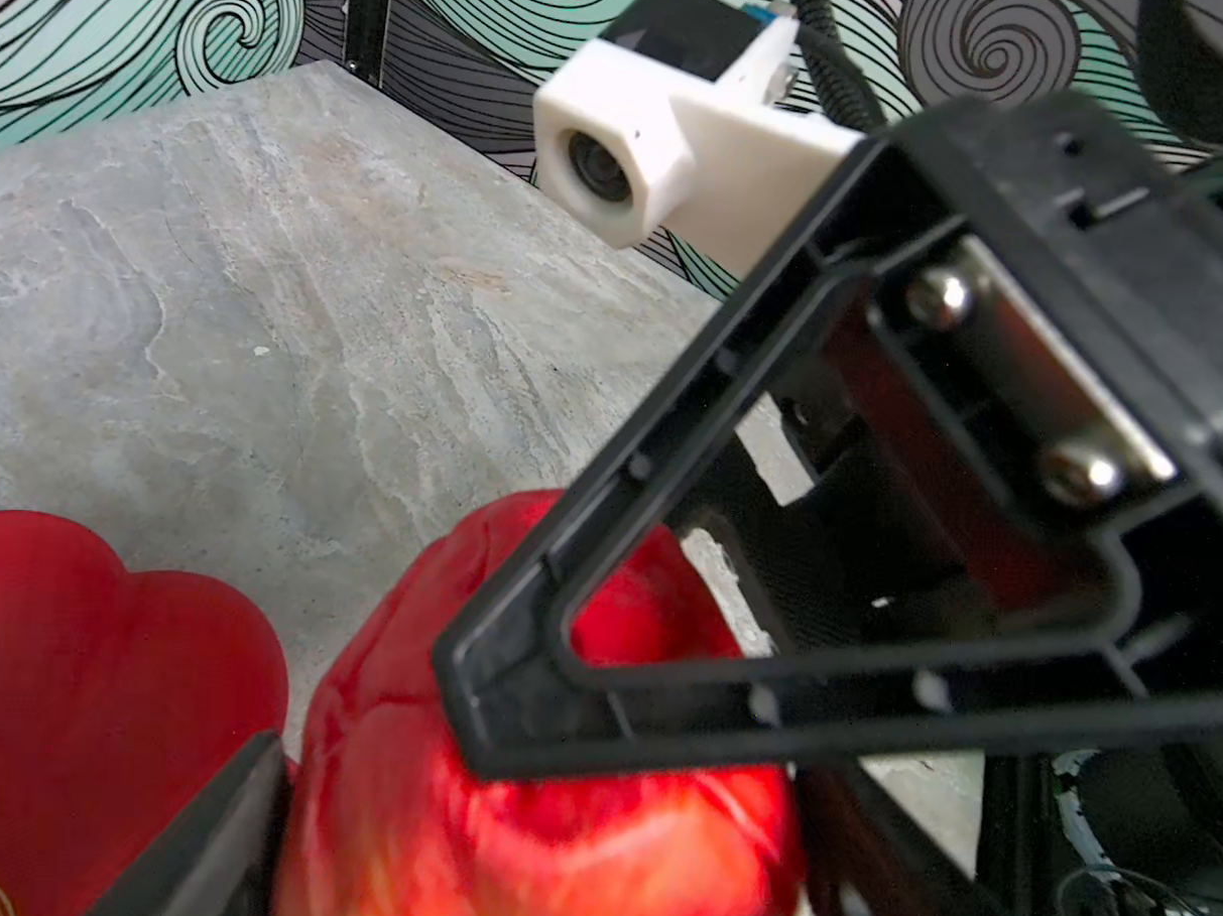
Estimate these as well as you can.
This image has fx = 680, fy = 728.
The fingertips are 215 mm off the table.
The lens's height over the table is 313 mm.
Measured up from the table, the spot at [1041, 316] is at 284 mm.
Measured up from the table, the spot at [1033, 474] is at 272 mm.
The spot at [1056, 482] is 274 mm above the table.
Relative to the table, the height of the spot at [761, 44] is 275 mm.
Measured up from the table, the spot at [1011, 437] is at 272 mm.
